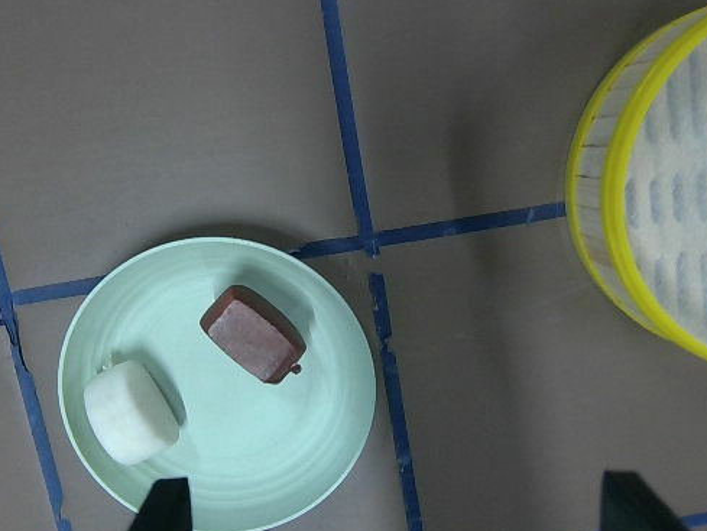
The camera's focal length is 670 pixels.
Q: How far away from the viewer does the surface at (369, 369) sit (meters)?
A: about 0.426 m
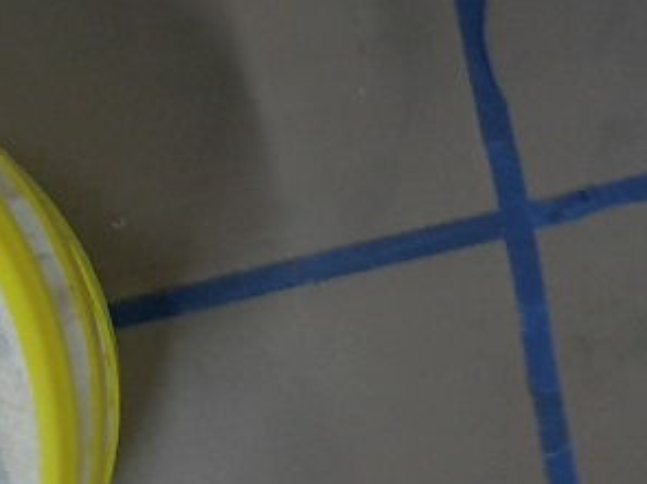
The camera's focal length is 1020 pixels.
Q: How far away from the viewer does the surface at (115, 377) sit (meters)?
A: about 0.328 m
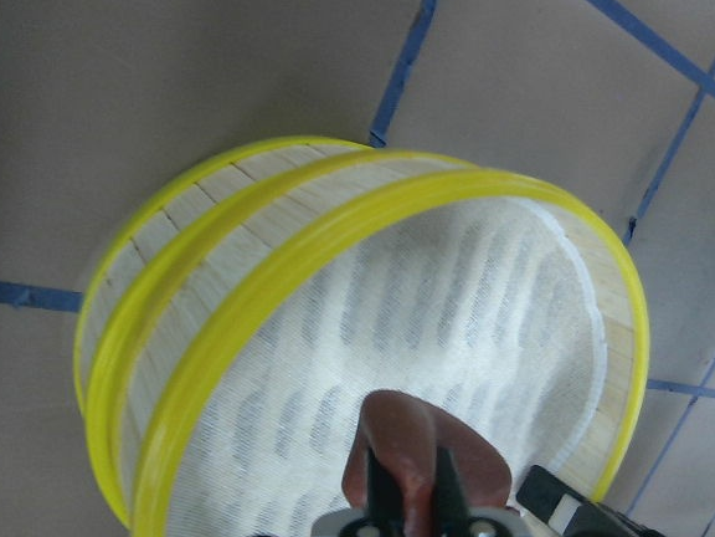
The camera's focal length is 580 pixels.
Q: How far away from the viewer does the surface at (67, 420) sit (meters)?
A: about 0.281 m
